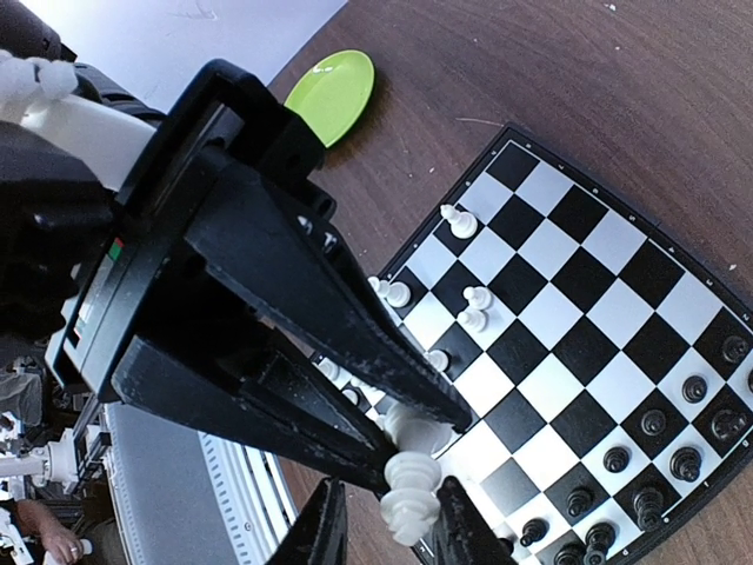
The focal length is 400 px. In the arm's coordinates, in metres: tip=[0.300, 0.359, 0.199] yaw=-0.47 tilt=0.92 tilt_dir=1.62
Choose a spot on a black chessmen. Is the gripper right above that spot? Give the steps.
Black chessmen: pixel (686, 459)
Going straight down, the gripper lands at: (389, 493)
Error right in the picture: about 0.093 m
Error up in the picture: about -0.021 m (measured parallel to the ground, though from here the point appears above the landing spot)
Picture right, in the arm's axes = (cos(yaw), sin(yaw)) = (cos(-0.47), sin(-0.47)) = (0.892, -0.453)
Picture up, in the arm's axes = (-sin(yaw), cos(yaw)) = (0.453, 0.892)
Move = error right * picture right + error up * picture up = 0.093 * (0.892, -0.453) + (-0.021) * (0.453, 0.892) = (0.073, -0.061) m
New position = tip + move = (0.300, 0.359) + (0.073, -0.061) = (0.373, 0.298) m
Length of the move = sqrt(0.073^2 + (-0.061)^2) = 0.095 m
Lined up (within 0.02 m)? 0.095 >= 0.02, so no
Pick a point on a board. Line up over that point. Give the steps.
Board: pixel (605, 314)
Going straight down, the gripper lands at: (389, 493)
Error right in the picture: about 0.052 m
Error up in the picture: about 0.072 m
Picture right, in the arm's axes = (cos(yaw), sin(yaw)) = (cos(-0.47), sin(-0.47)) = (0.892, -0.453)
Picture up, in the arm's axes = (-sin(yaw), cos(yaw)) = (0.453, 0.892)
Move = error right * picture right + error up * picture up = 0.052 * (0.892, -0.453) + 0.072 * (0.453, 0.892) = (0.079, 0.041) m
New position = tip + move = (0.300, 0.359) + (0.079, 0.041) = (0.379, 0.400) m
Length of the move = sqrt(0.079^2 + 0.041^2) = 0.089 m
Lined up before moving (within 0.02 m)? 0.089 >= 0.02, so no
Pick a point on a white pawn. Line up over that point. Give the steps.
White pawn: pixel (464, 224)
Going straight down, the gripper lands at: (389, 493)
Error right in the picture: about -0.032 m (measured parallel to the ground, though from here the point appears right of the landing spot)
Error up in the picture: about 0.151 m
Picture right, in the arm's axes = (cos(yaw), sin(yaw)) = (cos(-0.47), sin(-0.47)) = (0.892, -0.453)
Picture up, in the arm's axes = (-sin(yaw), cos(yaw)) = (0.453, 0.892)
Move = error right * picture right + error up * picture up = -0.032 * (0.892, -0.453) + 0.151 * (0.453, 0.892) = (0.040, 0.149) m
New position = tip + move = (0.300, 0.359) + (0.040, 0.149) = (0.340, 0.508) m
Length of the move = sqrt(0.040^2 + 0.149^2) = 0.154 m
Lined up before moving (within 0.02 m)? 0.154 >= 0.02, so no
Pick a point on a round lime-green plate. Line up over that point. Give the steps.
Round lime-green plate: pixel (331, 97)
Going straight down, the gripper lands at: (389, 493)
Error right in the picture: about -0.181 m
Error up in the picture: about 0.377 m
Picture right, in the arm's axes = (cos(yaw), sin(yaw)) = (cos(-0.47), sin(-0.47)) = (0.892, -0.453)
Picture up, in the arm's axes = (-sin(yaw), cos(yaw)) = (0.453, 0.892)
Move = error right * picture right + error up * picture up = -0.181 * (0.892, -0.453) + 0.377 * (0.453, 0.892) = (0.009, 0.418) m
New position = tip + move = (0.300, 0.359) + (0.009, 0.418) = (0.309, 0.777) m
Length of the move = sqrt(0.009^2 + 0.418^2) = 0.418 m
Lined up before moving (within 0.02 m)? 0.418 >= 0.02, so no
